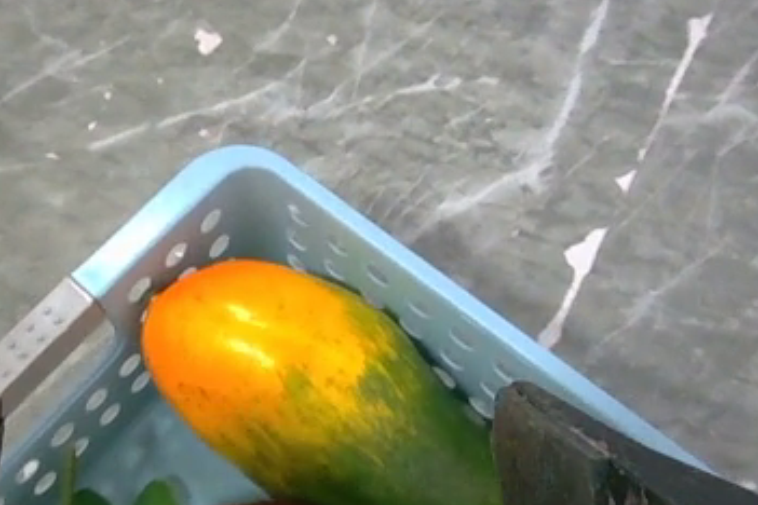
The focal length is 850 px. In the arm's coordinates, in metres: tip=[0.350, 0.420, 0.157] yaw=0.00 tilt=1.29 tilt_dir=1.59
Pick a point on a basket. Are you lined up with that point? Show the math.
Basket: at (219, 203)
Going straight down, the gripper lands at: (288, 488)
Gap right in the picture ≈ -0.019 m
Gap up in the picture ≈ 0.078 m
Picture right, in the arm's axes = (cos(yaw), sin(yaw)) = (cos(0.00), sin(0.00)) = (1.000, 0.000)
Picture up, in the arm's axes = (-sin(yaw), cos(yaw)) = (0.000, 1.000)
Move = gap right · picture right + gap up · picture up = -0.019 · (1.000, 0.000) + 0.078 · (0.000, 1.000) = (-0.019, 0.078) m
Target = tip + move = (0.350, 0.420) + (-0.019, 0.078) = (0.331, 0.498) m
Length of the move = √((-0.019)² + 0.078²) = 0.080 m
Lined up (within 0.02 m)? 0.080 ≥ 0.02, so no
